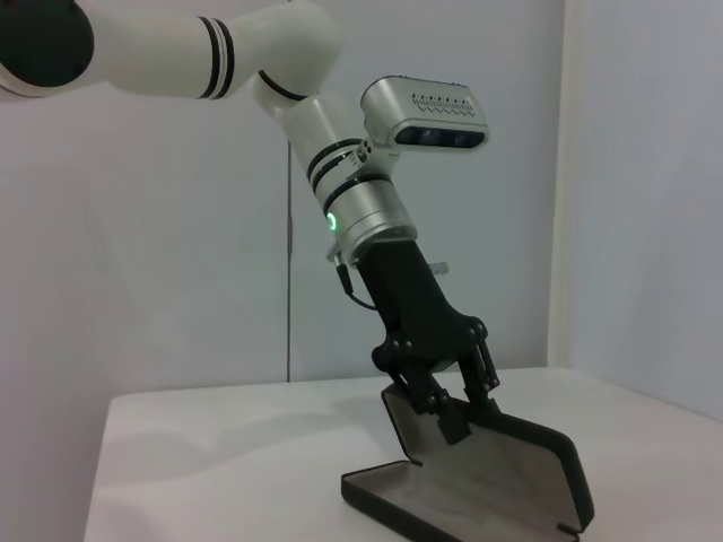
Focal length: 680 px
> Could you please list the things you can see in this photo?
A white and silver robot arm with a black gripper and a mounted camera, an open dark case with a light interior, a white table and pale walls.
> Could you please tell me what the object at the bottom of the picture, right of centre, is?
An open case with a dark rim
> State how much farther from the camera the point at <149, 307> is than the case near <487, 480>.
29 cm
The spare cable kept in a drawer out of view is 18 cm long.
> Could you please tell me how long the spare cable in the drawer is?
18 cm
> How far from the camera would you say the point at <575, 237> is?
87 cm
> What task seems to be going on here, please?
Opening or closing a case
> Tell me which of the point at <127, 79> and the point at <408, 27> sits nearer to the lens.
the point at <127, 79>
